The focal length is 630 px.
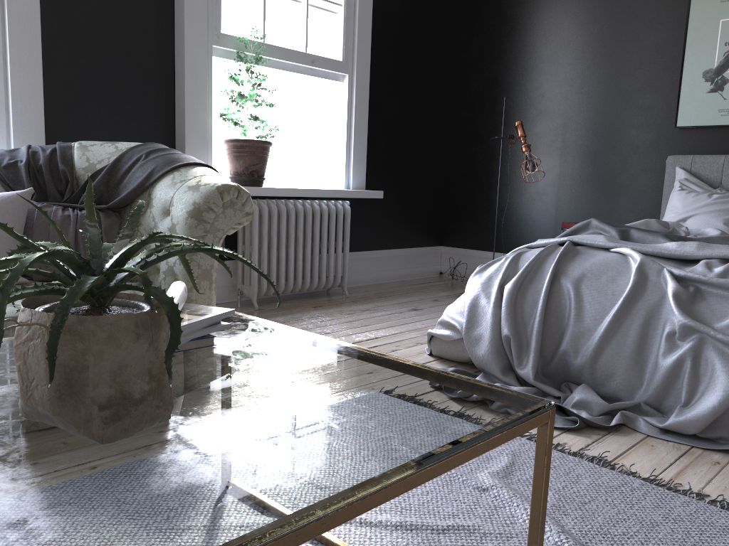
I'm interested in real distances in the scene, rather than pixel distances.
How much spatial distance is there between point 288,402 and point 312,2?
4724 millimetres

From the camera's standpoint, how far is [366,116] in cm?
567

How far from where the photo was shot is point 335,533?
1.73 m

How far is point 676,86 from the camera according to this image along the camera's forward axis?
17.0 feet

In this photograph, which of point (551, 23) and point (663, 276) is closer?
point (663, 276)

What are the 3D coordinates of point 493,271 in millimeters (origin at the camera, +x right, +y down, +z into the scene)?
(694, -77, 3392)

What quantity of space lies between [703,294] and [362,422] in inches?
87.1

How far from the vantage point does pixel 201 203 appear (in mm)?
2864

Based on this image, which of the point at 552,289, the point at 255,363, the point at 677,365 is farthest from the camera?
the point at 552,289

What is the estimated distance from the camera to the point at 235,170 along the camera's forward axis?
468cm

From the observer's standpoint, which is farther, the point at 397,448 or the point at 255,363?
the point at 255,363

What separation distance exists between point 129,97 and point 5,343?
3205 millimetres

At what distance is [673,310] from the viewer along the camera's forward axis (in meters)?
2.65

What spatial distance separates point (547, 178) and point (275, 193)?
2.72m

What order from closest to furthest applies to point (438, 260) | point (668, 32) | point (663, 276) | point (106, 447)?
point (106, 447) → point (663, 276) → point (668, 32) → point (438, 260)

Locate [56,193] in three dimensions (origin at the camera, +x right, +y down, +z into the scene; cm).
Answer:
(-155, -47, 318)

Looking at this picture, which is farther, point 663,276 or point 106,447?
point 663,276

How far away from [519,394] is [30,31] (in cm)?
367

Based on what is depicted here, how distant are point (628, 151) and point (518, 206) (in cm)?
115

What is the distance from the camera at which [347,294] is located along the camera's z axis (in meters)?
5.43

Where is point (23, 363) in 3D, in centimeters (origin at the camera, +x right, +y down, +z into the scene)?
(-49, 11, 92)

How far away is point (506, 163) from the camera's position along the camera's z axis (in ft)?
20.7

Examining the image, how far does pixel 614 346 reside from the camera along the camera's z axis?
2801 mm
